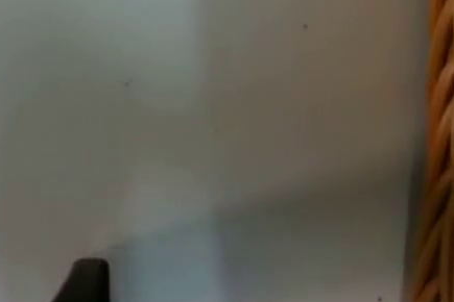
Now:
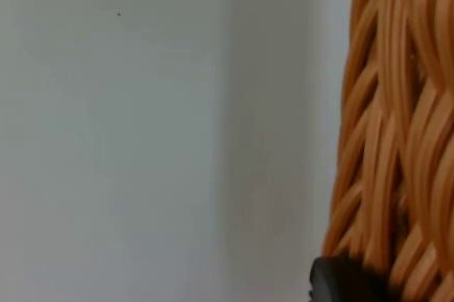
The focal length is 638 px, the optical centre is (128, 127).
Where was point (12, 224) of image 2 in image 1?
out of view
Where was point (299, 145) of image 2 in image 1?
out of view
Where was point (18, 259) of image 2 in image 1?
out of view
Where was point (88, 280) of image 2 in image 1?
out of view
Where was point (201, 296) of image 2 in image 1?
out of view
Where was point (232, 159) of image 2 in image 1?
out of view
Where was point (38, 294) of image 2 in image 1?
out of view
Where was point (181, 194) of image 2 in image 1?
out of view
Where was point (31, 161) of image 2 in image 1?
out of view
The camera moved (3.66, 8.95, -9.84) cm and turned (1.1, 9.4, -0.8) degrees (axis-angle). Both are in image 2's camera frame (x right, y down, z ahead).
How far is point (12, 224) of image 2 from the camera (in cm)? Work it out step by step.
Match in image 1: out of view, so can't triangulate
Estimated depth ≈ 26.1 cm
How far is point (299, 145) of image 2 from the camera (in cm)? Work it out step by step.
Match in image 1: out of view, so can't triangulate
Estimated depth ≈ 31.3 cm
